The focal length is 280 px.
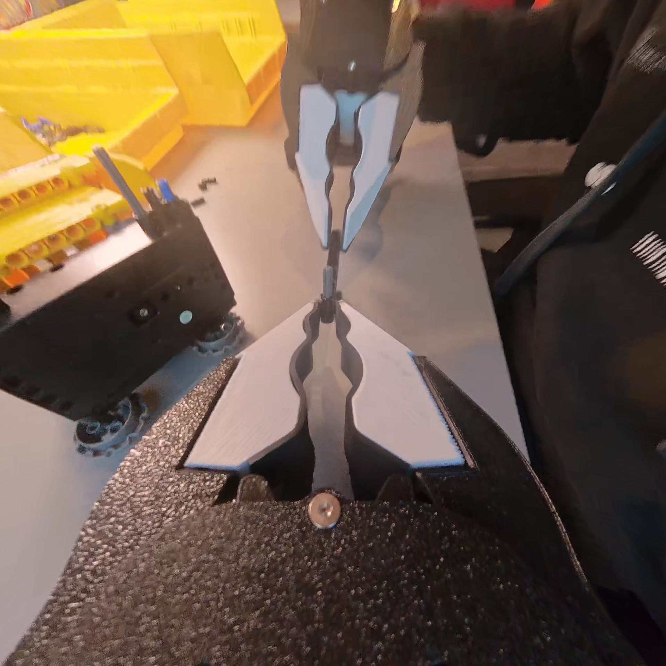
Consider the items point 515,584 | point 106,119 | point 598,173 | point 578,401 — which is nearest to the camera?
point 515,584

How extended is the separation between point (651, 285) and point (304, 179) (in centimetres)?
19.8

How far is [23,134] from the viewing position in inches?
8.95

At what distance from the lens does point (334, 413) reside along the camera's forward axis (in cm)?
17.8

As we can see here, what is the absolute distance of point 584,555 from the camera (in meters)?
0.144

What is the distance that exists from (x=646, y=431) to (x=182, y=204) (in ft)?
0.774

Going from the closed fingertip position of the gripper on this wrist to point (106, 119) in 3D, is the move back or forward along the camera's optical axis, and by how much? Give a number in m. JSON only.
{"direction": "forward", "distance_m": 0.249}

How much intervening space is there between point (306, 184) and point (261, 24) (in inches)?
18.81

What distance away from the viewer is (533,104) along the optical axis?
277 millimetres

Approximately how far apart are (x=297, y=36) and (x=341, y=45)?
30 millimetres

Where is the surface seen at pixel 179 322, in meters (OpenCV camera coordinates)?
(-0.088, -0.006, 0.159)

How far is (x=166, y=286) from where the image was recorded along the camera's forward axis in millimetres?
144

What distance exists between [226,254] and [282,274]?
0.063 metres

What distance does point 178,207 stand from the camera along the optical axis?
5.37 inches

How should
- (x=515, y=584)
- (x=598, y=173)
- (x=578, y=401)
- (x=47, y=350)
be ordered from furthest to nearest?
(x=598, y=173)
(x=578, y=401)
(x=47, y=350)
(x=515, y=584)

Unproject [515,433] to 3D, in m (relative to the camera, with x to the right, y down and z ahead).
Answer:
(0.108, 0.060, 0.165)

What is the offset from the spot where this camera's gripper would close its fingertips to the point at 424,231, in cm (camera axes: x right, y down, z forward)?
(8.8, -8.2, 11.4)

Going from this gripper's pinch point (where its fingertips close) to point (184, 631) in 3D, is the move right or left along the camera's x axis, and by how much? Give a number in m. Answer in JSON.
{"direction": "left", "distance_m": 0.021}

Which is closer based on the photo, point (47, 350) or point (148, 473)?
point (148, 473)

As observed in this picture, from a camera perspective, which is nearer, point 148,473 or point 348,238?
point 148,473

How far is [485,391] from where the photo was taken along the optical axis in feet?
0.592

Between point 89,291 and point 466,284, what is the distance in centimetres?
24.0

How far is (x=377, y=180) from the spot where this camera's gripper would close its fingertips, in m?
0.101

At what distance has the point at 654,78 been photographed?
0.149 metres

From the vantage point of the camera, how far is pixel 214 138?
1.287ft

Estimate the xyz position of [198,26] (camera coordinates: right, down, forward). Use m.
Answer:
(-0.223, -0.510, 0.464)

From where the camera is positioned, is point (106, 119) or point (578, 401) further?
point (106, 119)
